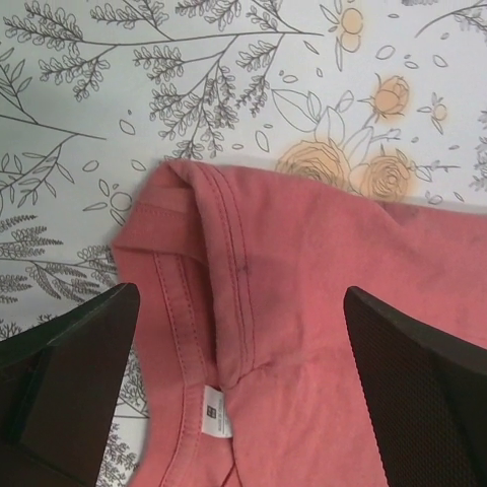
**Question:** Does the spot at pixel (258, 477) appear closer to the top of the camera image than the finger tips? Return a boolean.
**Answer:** False.

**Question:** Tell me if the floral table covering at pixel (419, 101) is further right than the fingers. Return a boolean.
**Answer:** True

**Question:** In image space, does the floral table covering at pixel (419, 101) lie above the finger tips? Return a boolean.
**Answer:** True.

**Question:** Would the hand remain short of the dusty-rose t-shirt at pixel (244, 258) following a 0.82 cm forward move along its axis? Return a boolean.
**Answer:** True

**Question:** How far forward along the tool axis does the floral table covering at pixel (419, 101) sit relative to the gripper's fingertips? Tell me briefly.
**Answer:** Looks like 9.4 cm.

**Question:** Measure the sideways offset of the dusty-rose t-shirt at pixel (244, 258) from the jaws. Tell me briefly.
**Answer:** 0.2 cm right or so.

